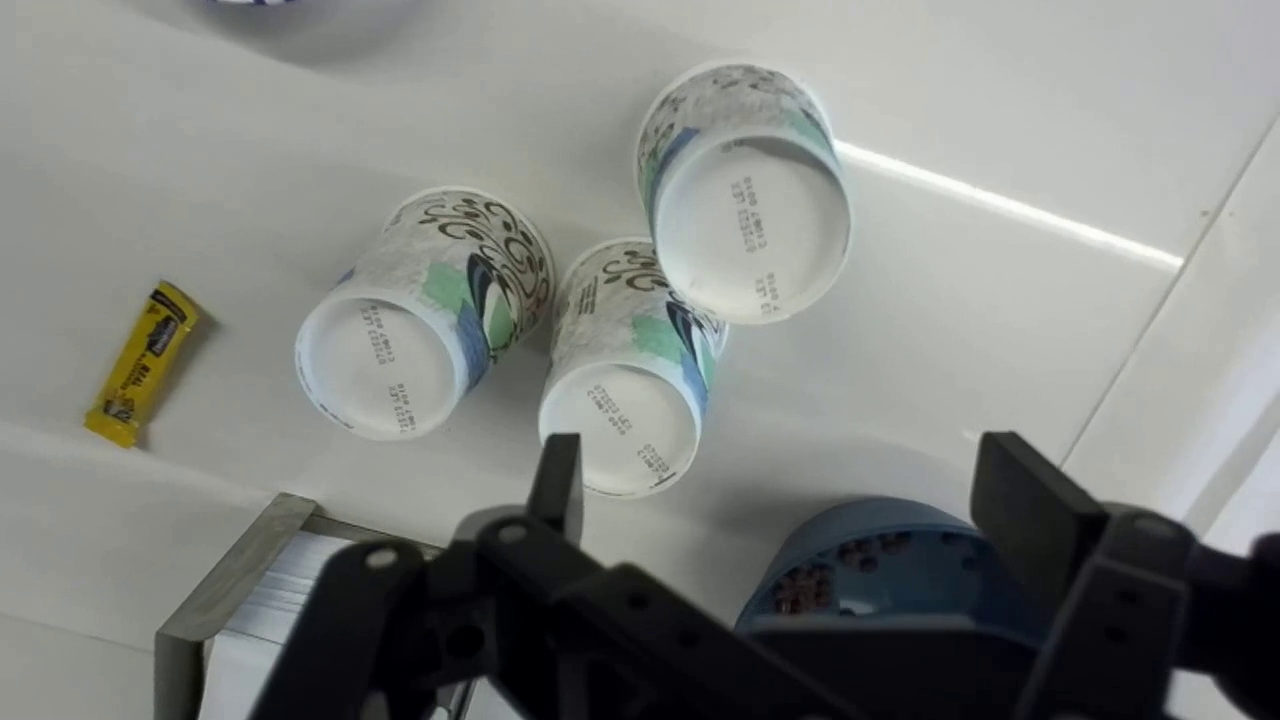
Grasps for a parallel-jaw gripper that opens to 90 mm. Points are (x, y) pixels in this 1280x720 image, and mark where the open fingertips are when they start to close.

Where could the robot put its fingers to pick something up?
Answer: [[796, 489], [855, 554]]

